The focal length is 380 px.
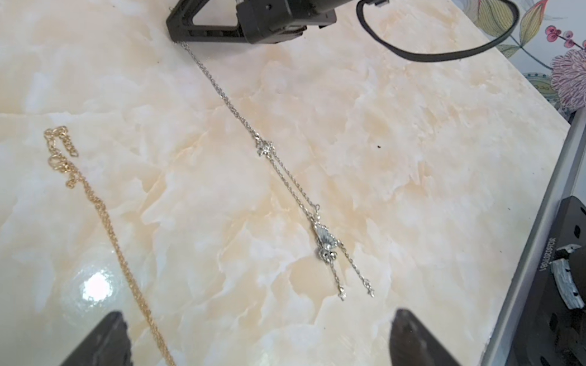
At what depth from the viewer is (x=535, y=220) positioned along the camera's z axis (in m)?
0.37

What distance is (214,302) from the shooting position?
0.20m

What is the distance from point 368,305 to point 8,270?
19.0 cm

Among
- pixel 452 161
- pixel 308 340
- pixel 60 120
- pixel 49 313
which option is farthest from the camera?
pixel 452 161

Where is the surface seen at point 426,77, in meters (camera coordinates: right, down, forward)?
(0.135, -0.103, 0.385)

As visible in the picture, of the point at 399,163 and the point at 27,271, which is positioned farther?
the point at 399,163

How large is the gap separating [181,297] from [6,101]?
0.13m

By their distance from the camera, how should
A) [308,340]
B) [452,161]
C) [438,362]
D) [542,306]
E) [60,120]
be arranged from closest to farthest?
[438,362] → [60,120] → [308,340] → [542,306] → [452,161]

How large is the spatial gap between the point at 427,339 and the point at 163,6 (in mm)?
255

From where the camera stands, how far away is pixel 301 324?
218 mm

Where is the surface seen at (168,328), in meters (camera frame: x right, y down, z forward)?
(-0.059, 0.062, 0.183)

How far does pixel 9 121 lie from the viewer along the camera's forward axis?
17.7 centimetres

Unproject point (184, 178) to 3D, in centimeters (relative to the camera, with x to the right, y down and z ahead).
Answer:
(-6.3, -0.4, 21.4)

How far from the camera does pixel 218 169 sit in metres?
0.23

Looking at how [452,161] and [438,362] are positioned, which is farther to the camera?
[452,161]

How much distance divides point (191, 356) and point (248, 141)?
0.12 m

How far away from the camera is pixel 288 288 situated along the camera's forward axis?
221 mm

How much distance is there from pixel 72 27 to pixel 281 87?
146 mm

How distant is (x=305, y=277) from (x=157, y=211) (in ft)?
0.30

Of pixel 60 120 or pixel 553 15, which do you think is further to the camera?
pixel 553 15

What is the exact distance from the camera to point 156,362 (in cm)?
17.6

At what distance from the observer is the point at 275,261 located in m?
0.22

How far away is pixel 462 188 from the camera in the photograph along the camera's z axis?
1.100 feet
